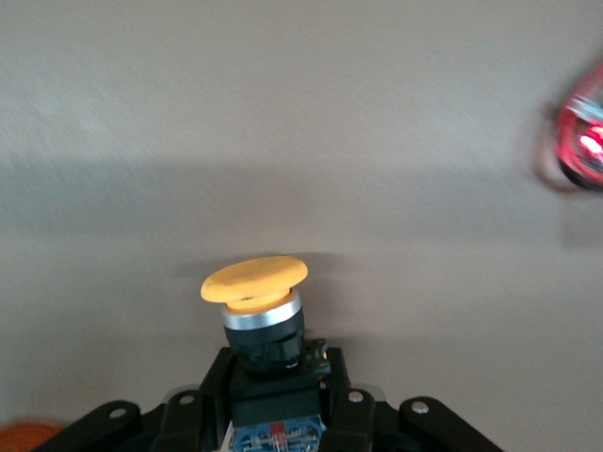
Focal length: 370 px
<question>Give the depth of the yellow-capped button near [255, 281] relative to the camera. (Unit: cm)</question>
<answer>11.9</answer>
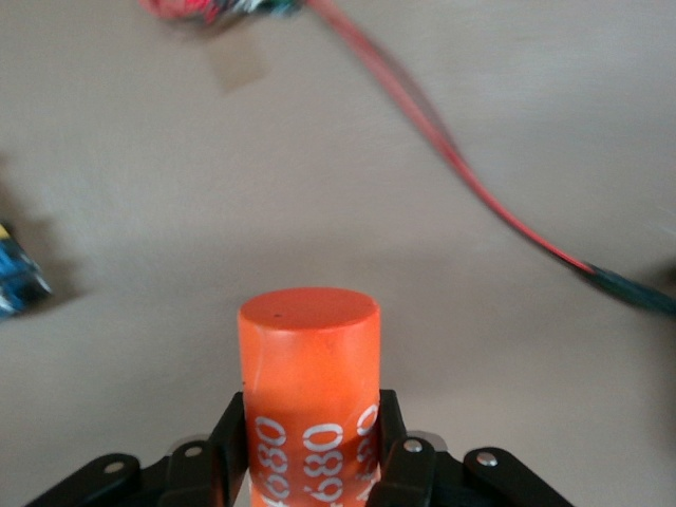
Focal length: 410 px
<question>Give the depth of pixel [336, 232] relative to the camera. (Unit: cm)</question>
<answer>20.1</answer>
